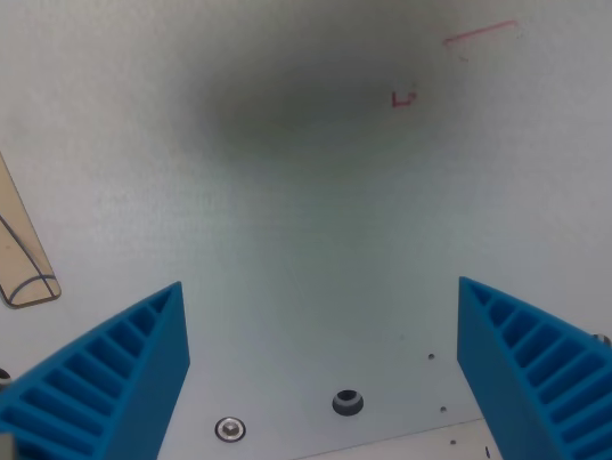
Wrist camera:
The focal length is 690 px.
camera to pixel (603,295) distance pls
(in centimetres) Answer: 37.4 cm.
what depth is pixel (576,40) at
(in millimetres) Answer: 325 mm.
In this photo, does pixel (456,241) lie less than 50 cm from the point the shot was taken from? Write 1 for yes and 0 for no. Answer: 1
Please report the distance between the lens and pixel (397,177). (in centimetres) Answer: 34.8 cm.
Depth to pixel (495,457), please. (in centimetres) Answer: 40.8 cm.
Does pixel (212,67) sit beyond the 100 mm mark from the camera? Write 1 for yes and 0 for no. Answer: 1
